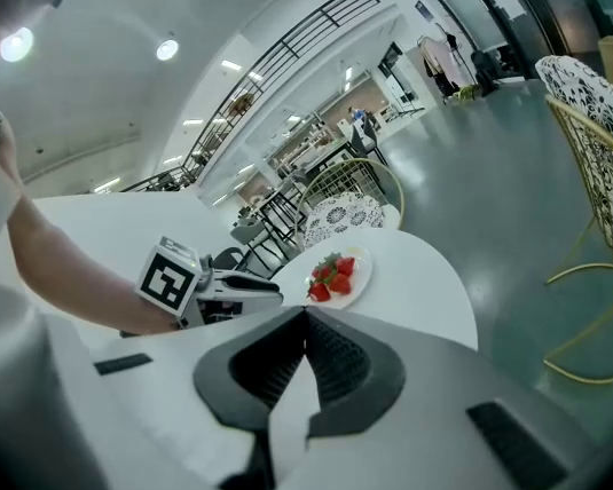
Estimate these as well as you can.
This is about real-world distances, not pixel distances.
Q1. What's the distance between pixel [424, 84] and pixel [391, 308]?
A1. The Euclidean distance from pixel [424, 84] to pixel [391, 308] measures 492.9 cm.

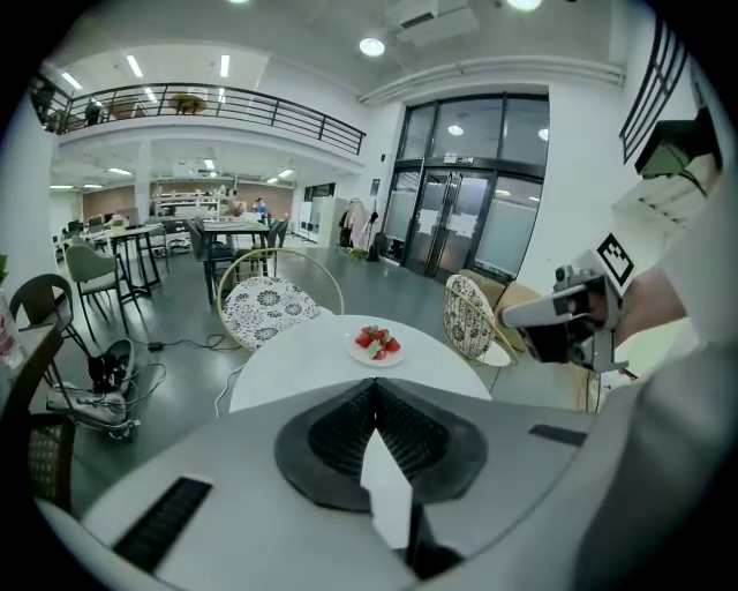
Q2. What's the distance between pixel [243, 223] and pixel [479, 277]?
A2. The Euclidean distance from pixel [243, 223] to pixel [479, 277] measures 348.7 cm.

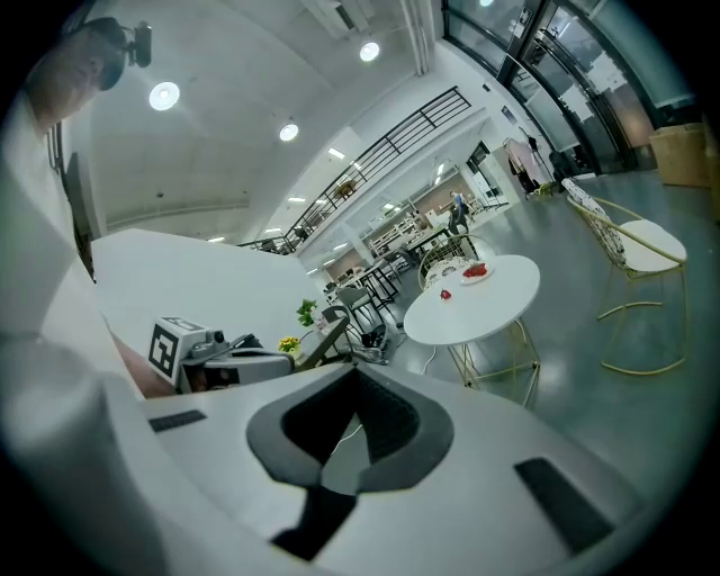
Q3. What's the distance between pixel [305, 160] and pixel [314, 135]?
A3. The Euclidean distance from pixel [305, 160] to pixel [314, 135] measures 79.9 cm.

